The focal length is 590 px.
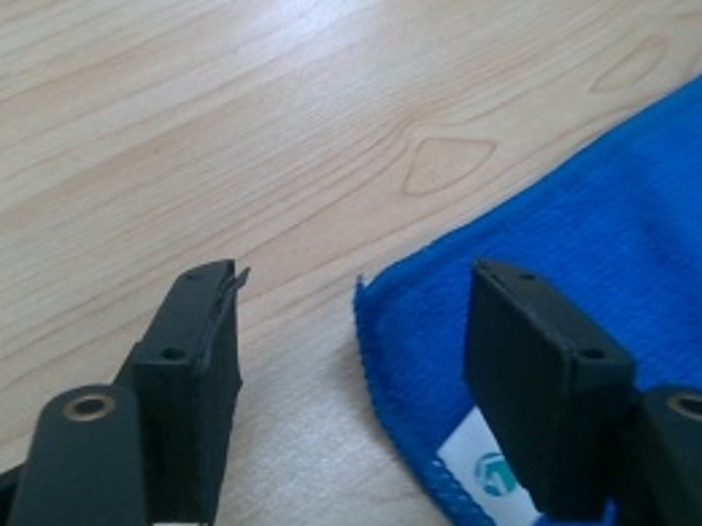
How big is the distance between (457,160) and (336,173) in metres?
0.033

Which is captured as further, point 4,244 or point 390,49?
point 390,49

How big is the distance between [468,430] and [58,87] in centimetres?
14.2

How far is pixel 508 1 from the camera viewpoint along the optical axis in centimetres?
19.5

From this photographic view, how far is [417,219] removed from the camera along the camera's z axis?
148 millimetres

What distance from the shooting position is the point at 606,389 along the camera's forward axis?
7.2cm

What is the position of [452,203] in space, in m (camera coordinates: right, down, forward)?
(0.025, -0.015, 0.152)

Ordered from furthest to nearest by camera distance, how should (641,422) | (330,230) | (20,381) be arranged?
(330,230) > (20,381) > (641,422)

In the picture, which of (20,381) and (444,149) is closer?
(20,381)

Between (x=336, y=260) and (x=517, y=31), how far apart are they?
0.333 feet

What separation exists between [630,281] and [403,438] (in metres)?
0.066

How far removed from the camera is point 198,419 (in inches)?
2.76

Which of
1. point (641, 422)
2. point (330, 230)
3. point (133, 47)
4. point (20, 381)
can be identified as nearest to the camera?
point (641, 422)

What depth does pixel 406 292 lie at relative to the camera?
0.445ft

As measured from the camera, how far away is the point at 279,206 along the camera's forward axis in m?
0.146

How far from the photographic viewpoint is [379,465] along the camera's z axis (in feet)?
0.384

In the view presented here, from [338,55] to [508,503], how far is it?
0.129 metres

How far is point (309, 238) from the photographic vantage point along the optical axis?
0.467 ft

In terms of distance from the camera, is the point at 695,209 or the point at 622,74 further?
the point at 622,74

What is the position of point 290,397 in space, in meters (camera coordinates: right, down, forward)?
(-0.013, 0.028, 0.122)

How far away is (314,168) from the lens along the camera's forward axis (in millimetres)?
153

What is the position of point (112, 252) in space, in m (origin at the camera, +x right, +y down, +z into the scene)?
(-0.057, -0.003, 0.135)

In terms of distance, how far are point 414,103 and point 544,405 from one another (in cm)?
11.1
